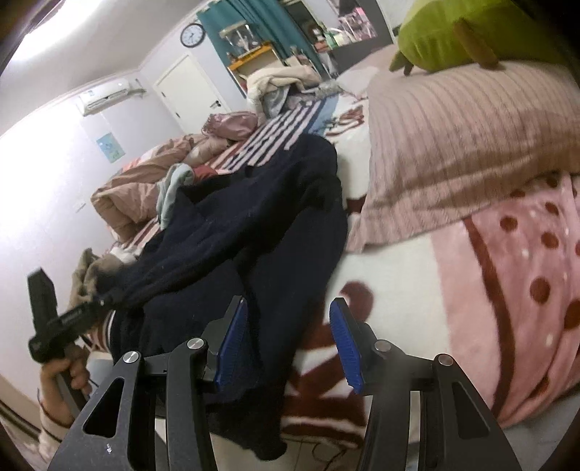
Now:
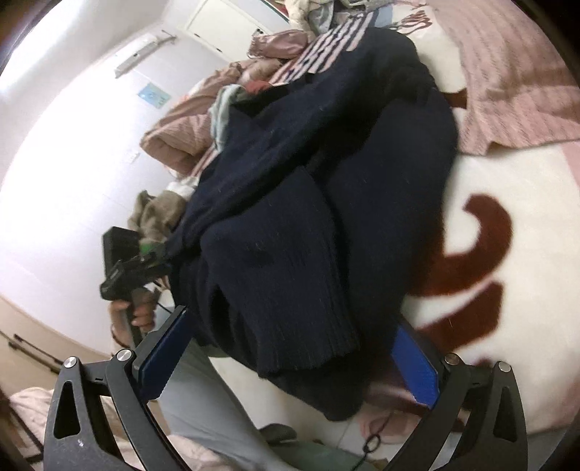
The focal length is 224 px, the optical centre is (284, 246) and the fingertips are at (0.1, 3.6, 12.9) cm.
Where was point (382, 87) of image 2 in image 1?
[300, 196]
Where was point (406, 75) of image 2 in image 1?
[319, 187]
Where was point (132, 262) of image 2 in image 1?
[71, 314]
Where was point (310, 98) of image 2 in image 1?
[243, 199]
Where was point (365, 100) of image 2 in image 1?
[284, 207]
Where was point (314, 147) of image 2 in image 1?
[241, 244]
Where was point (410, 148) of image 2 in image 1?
[309, 250]
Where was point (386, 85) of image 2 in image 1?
[303, 194]
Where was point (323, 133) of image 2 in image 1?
[251, 235]
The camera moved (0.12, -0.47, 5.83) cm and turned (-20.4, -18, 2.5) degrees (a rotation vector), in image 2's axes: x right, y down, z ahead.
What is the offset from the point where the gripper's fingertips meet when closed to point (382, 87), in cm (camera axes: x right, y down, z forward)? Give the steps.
Match in image 1: (300, 196)
Lens distortion: too large to triangulate
Depth: about 14.9 cm
Right of the camera: about 8.9 cm
Down from the camera: about -14.3 cm
From the fingertips = (right, down, depth) - fingertips = (8.9, -14.3, 14.9) - (0.1, 3.6, 12.9) = (8.8, -17.9, 2.0) cm
Between the fingers? no
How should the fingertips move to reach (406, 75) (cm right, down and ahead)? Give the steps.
Match in image 1: (319, 187)
Lens distortion: too large to triangulate
Depth: about 12.9 cm
Right of the camera: about 10.7 cm
Down from the camera: about -14.9 cm
From the fingertips = (right, down, depth) - fingertips = (10.7, -14.9, 12.9) - (0.1, 3.6, 12.9) = (10.6, -18.5, 0.0) cm
Between the fingers? no
